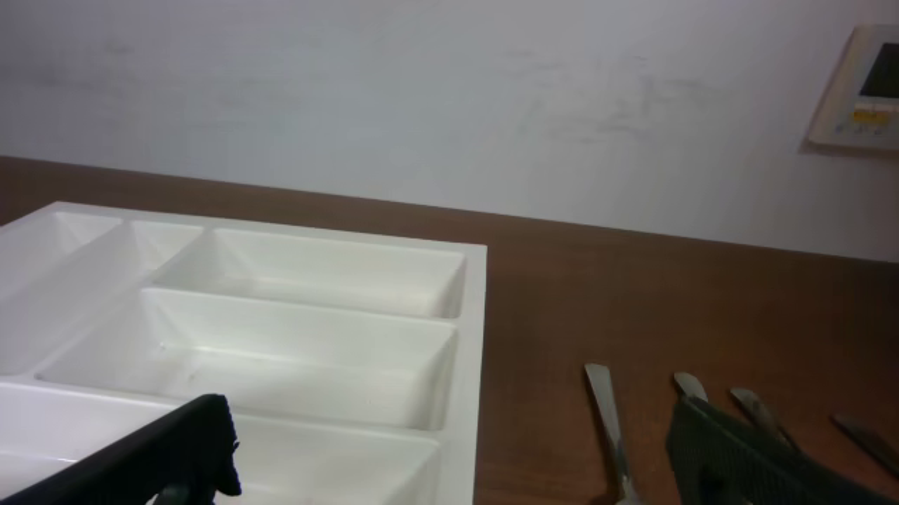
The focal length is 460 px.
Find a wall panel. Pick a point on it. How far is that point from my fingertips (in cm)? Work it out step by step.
Where the fingertips would meet: pixel (444, 418), depth ≈ 9.5 cm
Wall panel: pixel (858, 86), depth ≈ 48.7 cm
Forward = object depth - fingertip depth = 48.7 - 9.5 = 39.2 cm
Right of the fingertips ≈ 44.6 cm
Down from the fingertips ≈ -21.2 cm
Distance = sqrt(forward^2 + right^2 + down^2) = sqrt(39.2^2 + 44.6^2 + (-21.2)^2) = 63.0 cm
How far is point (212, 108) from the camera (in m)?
0.618
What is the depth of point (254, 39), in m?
0.567
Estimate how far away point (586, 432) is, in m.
0.309
